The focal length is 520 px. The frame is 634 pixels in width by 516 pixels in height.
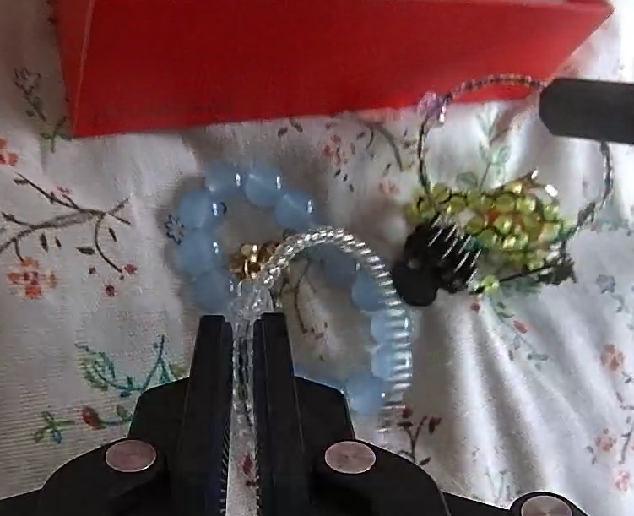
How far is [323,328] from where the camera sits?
0.168 meters

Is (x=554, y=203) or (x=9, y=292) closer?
(x=9, y=292)

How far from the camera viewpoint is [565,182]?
0.225 m

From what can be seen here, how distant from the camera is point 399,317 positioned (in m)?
0.176

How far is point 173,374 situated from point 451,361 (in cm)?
8.2

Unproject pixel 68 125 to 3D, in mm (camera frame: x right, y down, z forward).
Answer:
(-67, -35, 151)

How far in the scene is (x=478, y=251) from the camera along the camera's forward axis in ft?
0.614

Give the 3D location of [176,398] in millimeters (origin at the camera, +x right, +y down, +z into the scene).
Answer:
(-22, 23, 94)

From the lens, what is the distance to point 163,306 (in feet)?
0.492

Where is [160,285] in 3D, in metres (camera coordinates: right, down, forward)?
(-0.039, 0.007, 0.151)

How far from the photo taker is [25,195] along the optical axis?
140mm

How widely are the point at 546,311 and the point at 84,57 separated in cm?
16.6

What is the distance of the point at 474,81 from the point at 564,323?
0.091 metres

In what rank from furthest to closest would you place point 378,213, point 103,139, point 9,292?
point 378,213, point 103,139, point 9,292

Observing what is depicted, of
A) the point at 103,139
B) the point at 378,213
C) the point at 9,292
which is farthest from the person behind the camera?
the point at 378,213

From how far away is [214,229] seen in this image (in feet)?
0.536

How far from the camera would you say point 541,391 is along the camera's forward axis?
18.7 cm

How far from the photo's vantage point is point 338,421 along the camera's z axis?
92 mm

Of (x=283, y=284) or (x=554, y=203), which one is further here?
(x=554, y=203)

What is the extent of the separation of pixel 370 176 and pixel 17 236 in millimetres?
105

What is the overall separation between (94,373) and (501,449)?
0.388 ft

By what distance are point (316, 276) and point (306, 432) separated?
0.086 metres

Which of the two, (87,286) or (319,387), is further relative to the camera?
(87,286)
